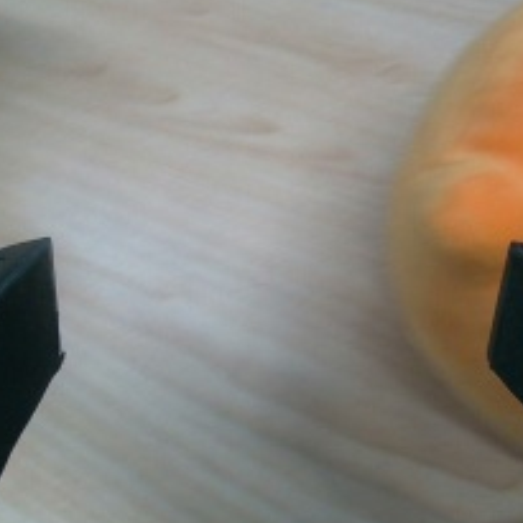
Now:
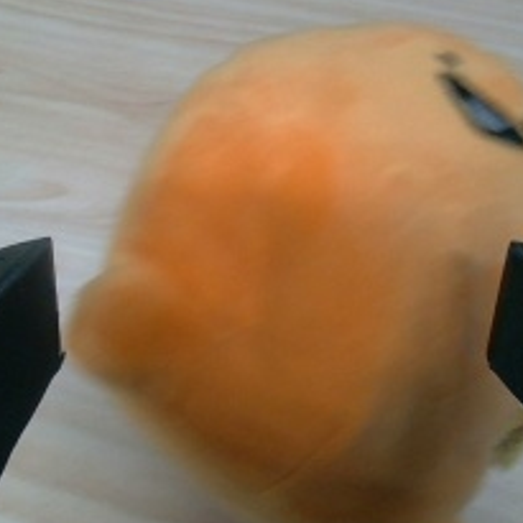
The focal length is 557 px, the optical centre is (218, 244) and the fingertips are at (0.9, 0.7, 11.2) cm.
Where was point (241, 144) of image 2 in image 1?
out of view
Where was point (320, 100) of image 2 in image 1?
out of view
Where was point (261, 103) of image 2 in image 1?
out of view
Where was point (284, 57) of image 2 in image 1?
out of view
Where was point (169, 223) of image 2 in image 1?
out of view
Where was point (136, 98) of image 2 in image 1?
[342, 52]
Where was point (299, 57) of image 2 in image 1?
out of view
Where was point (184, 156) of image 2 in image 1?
out of view
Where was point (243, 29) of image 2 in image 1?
[449, 1]
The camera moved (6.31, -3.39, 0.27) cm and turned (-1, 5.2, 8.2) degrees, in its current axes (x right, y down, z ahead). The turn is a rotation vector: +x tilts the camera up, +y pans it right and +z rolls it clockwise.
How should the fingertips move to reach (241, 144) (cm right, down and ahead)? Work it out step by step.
In image 1: out of view, so can't triangulate
Estimated depth ~ 11.8 cm
Right of the camera = (x - centre x) * depth / focal length = (241 - 218) * 11.8 / 557 = 0.5 cm
Down from the camera = (y - centre y) * depth / focal length = (144 - 244) * 11.8 / 557 = -2.1 cm
Offset = (right, down, depth) - fingertips = (0.5, -2.1, 11.8) - (0.9, 0.7, 11.2) = (-0.4, -2.8, 0.6) cm
Between the fingers? no
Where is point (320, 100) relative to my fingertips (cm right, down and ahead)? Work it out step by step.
In image 1: out of view, so can't triangulate
Estimated depth ~ 12.2 cm
Right of the camera = (x - centre x) * depth / focal length = (320 - 218) * 12.2 / 557 = 2.2 cm
Down from the camera = (y - centre y) * depth / focal length = (100 - 244) * 12.2 / 557 = -3.2 cm
Offset = (right, down, depth) - fingertips = (2.2, -3.2, 12.2) - (0.9, 0.7, 11.2) = (1.3, -3.9, 1.0) cm
Between the fingers? no
